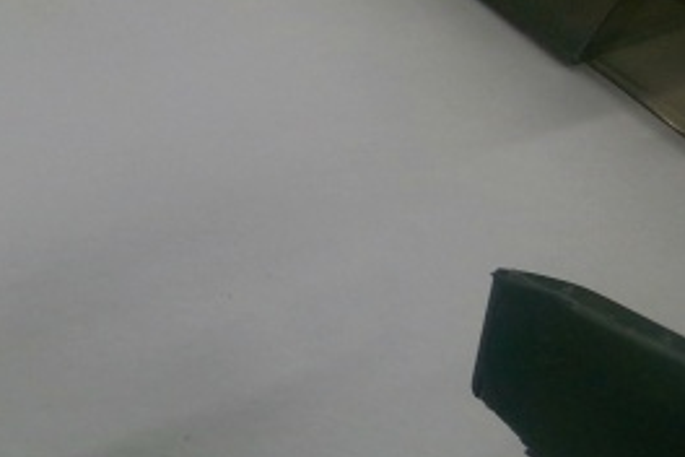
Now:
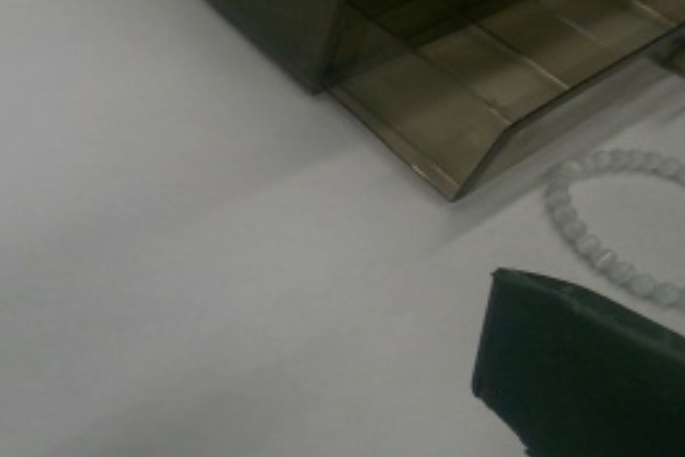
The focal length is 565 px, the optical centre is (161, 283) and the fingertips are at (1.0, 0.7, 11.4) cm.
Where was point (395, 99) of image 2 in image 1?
[664, 71]
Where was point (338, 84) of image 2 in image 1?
[598, 57]
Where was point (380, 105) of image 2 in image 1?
[644, 76]
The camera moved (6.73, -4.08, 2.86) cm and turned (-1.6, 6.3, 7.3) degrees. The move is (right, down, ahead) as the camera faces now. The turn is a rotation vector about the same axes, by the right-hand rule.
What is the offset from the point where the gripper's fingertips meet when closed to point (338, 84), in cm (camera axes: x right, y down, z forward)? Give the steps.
In image 1: (598, 57)
Lens distortion: small
Without the rotation = (598, 57) rotated by (1.6, -6.3, -7.3) degrees = (481, 8)
Disparity in x = 481 − 338 = 143 px
Pixels from centre = 481 − 161 = 320 px
Depth = (focal length × move right − pixels from centre × move ahead) / disparity = (565 × 6.73 − 320 × 2.86) / 143 = (3802.45 − 915.2) / 143 = 2887.25 / 143 = 20.2 cm
Right of the camera = (x − centre x) × depth / focal length = (338 − 161) × 20.2 / 565 = 6.3 cm
Down from the camera = (y − centre y) × depth / focal length = (84 − 283) × 20.2 / 565 = -7.1 cm
Offset = (right, down, depth) − fingertips = (6.3, -7.1, 20.2) − (1.0, 0.7, 11.4) = (5.3, -7.8, 8.8) cm
Would closing now pinch that exact spot? no
